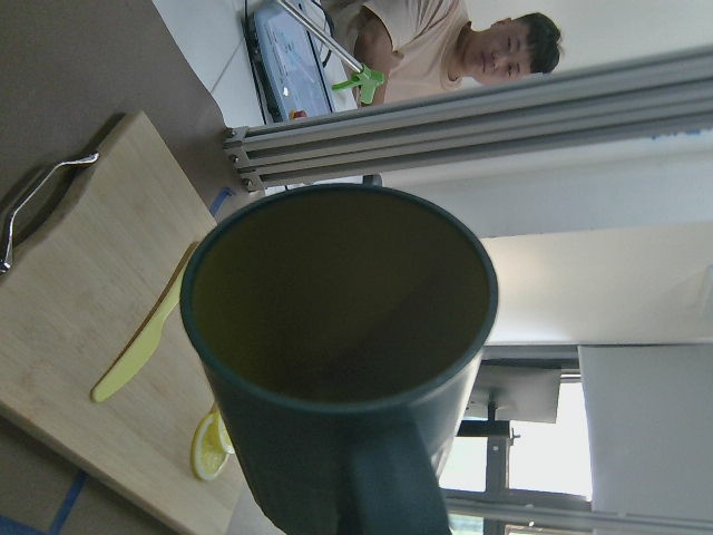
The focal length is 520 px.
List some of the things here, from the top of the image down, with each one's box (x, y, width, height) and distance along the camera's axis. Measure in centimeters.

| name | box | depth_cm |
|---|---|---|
| wooden cutting board | [0, 114, 246, 421] | 34.7 |
| yellow knife | [90, 243, 107, 159] | 40.5 |
| lemon slice | [211, 411, 24, 43] | 48.0 |
| lemon slice | [192, 412, 37, 69] | 47.3 |

